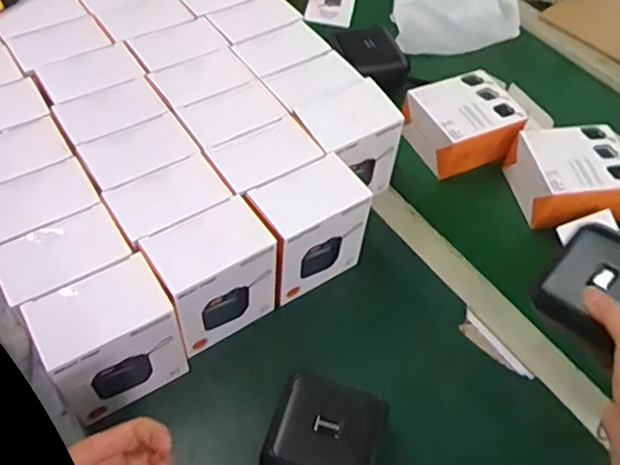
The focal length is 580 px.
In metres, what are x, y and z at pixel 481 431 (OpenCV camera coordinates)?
(0.156, 0.181, 0.527)

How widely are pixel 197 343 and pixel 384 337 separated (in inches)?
7.07

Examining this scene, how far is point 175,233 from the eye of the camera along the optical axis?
48.5cm

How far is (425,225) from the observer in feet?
2.150

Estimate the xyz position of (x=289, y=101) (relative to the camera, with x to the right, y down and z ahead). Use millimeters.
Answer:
(-21, -134, 592)

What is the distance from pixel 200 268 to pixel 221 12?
364 mm

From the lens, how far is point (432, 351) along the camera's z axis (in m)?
0.556

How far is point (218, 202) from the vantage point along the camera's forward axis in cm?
50.8

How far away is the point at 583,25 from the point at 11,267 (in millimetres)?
887

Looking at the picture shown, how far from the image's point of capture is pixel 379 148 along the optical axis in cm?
59.9

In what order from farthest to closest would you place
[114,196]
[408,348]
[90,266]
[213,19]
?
1. [213,19]
2. [408,348]
3. [114,196]
4. [90,266]

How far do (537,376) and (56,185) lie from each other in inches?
18.61

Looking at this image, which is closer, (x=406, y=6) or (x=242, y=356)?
(x=242, y=356)

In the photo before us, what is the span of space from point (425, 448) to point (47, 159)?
425 mm

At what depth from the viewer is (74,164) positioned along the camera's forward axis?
0.525 metres

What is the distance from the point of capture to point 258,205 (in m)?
0.511

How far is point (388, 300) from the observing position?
0.594 metres

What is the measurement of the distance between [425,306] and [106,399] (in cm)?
31.3

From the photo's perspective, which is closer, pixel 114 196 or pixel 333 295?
pixel 114 196

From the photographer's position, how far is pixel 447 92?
0.709 m

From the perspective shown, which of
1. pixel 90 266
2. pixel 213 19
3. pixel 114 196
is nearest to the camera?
pixel 90 266

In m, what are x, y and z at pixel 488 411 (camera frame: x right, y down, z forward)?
(0.165, 0.165, 0.533)

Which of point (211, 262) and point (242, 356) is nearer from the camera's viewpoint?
point (211, 262)
